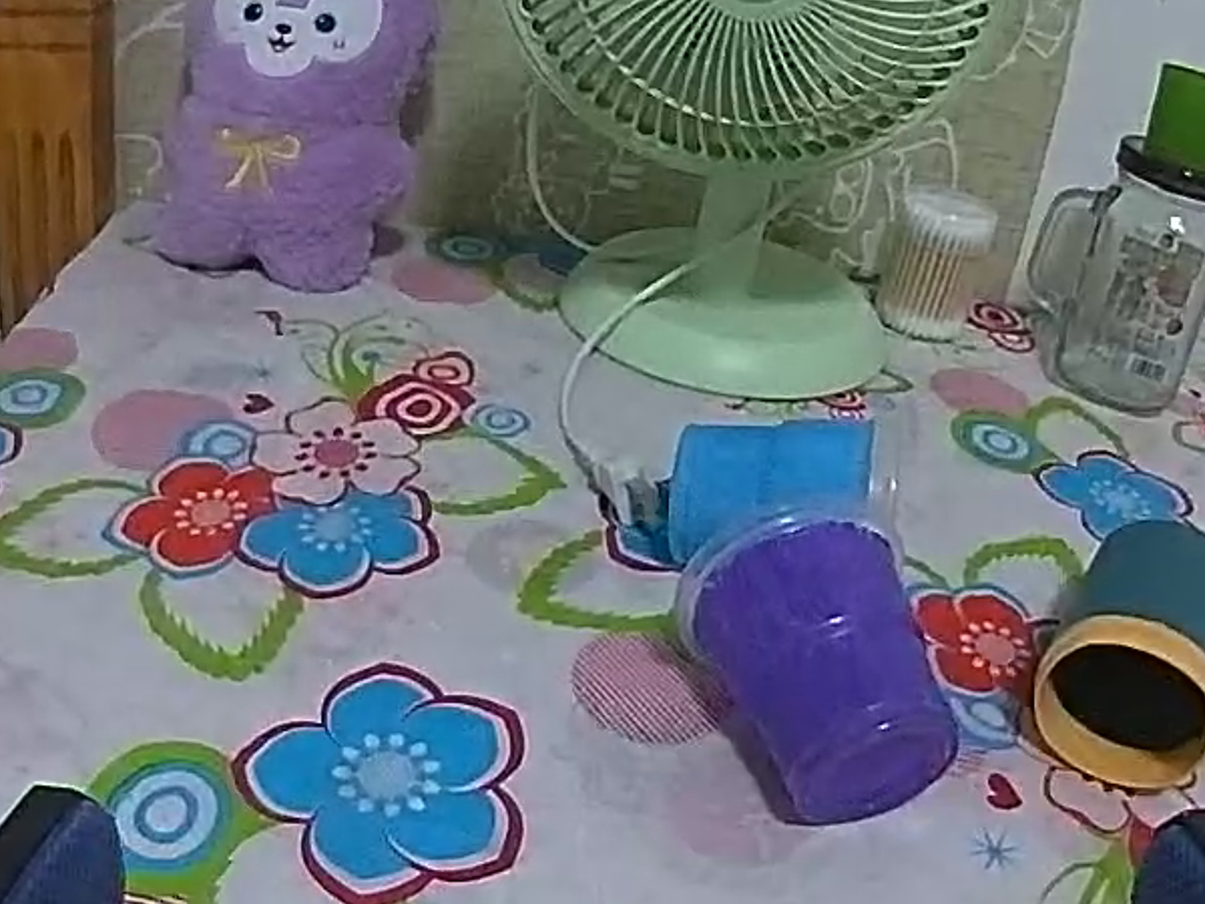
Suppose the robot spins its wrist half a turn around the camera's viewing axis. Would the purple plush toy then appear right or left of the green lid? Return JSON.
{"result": "right"}

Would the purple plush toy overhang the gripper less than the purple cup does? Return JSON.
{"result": "no"}

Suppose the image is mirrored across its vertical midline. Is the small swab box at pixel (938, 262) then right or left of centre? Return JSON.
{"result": "left"}

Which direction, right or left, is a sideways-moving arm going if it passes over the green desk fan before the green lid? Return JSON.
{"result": "right"}

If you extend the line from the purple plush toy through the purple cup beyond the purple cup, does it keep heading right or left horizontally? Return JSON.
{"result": "right"}

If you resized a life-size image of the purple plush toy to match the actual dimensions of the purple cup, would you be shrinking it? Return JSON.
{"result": "yes"}

